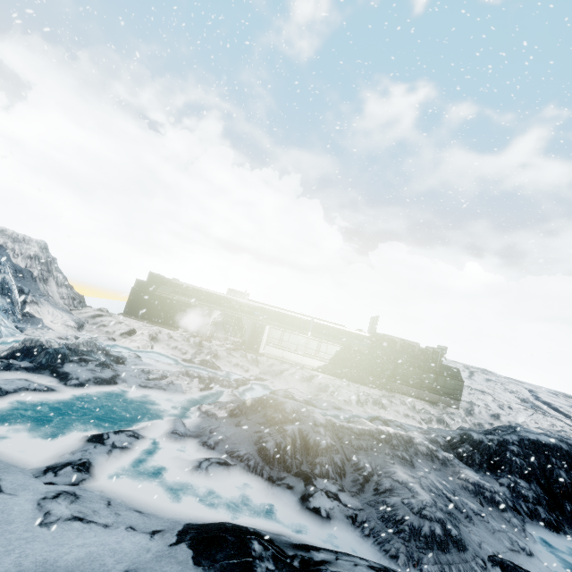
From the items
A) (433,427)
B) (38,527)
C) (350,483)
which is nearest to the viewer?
(38,527)

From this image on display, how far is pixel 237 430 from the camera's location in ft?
34.6

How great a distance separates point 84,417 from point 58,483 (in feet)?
13.7

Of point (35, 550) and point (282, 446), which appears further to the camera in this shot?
point (282, 446)

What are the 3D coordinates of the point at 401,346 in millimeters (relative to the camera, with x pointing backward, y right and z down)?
(-28109, 11376, 5929)

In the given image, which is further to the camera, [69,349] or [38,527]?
[69,349]

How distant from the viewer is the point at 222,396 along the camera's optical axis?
50.2 feet

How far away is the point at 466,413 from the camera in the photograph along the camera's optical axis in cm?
2598

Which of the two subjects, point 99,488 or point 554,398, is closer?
point 99,488

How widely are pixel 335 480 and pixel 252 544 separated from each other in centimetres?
440

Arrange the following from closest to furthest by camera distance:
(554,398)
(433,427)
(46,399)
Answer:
(46,399)
(433,427)
(554,398)

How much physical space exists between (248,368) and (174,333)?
27.0 feet

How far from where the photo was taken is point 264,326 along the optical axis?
1073 inches

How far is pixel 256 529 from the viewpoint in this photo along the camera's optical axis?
5922mm

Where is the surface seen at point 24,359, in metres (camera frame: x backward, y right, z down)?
(-11.77, -10.76, 3.04)

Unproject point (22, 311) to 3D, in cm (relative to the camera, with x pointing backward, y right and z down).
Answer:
(-1886, -1736, 168)

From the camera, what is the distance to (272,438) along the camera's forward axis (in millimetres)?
9844

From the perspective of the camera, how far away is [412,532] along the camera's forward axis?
7.24 metres

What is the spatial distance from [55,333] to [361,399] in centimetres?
2089

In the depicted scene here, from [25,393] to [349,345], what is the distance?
22.8 metres

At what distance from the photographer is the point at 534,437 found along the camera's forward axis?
14281 mm

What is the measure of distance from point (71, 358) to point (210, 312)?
48.2 feet

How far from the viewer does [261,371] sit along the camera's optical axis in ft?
75.2
